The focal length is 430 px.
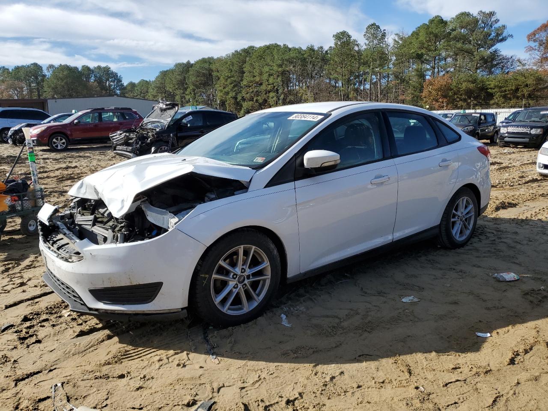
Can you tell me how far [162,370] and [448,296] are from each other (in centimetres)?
259

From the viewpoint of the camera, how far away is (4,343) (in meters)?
3.34

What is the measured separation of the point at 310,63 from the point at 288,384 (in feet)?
195

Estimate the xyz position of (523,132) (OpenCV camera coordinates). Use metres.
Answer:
(9.52, -2.79, 16.53)

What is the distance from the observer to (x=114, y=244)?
307 cm

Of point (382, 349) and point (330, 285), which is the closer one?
point (382, 349)

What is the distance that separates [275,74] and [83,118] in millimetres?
44902

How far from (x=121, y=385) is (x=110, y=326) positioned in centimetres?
86

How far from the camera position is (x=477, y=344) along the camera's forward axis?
3182 mm

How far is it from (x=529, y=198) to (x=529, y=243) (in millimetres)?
3028

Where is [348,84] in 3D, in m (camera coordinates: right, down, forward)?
(9.54, -15.50, 55.31)

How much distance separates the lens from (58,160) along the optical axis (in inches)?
612

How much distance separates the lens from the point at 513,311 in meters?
3.70

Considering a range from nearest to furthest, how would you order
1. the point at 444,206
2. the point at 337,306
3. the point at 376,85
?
the point at 337,306 < the point at 444,206 < the point at 376,85

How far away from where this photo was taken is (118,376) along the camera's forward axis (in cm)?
288

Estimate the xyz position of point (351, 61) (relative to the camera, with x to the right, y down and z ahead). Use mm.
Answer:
(9535, -17829, 53438)

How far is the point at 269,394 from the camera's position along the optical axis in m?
2.67

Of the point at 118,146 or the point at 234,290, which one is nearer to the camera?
the point at 234,290

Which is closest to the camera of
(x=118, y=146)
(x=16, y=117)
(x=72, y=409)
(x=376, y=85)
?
(x=72, y=409)

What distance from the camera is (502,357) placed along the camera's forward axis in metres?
3.00

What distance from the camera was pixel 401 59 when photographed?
173 ft

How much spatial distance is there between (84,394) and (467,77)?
48228mm
